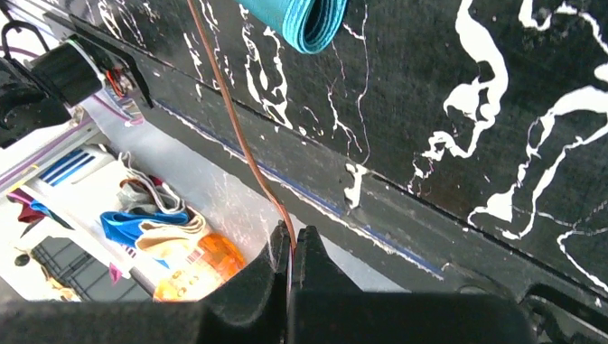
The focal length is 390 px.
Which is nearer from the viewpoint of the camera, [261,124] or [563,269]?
[563,269]

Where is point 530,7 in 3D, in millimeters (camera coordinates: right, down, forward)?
(74, -54, 126)

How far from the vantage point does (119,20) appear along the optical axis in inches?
14.29

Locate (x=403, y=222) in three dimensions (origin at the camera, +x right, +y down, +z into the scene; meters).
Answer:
(0.068, 0.035, 0.265)

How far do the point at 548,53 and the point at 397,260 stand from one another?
201mm

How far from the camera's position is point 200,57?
1.002 feet

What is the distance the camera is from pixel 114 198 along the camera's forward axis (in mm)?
744

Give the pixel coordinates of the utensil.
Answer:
(246,149)

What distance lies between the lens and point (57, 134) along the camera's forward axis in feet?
2.576

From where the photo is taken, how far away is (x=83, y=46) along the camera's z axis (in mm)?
457

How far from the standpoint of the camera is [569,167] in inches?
6.02

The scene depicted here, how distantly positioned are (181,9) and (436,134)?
7.81 inches

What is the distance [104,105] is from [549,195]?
0.620m

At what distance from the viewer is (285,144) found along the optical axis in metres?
0.307

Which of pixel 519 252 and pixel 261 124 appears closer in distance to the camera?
pixel 519 252

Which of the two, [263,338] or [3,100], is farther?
[3,100]

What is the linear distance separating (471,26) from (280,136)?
0.598 ft

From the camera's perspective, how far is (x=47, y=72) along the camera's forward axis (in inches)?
17.17
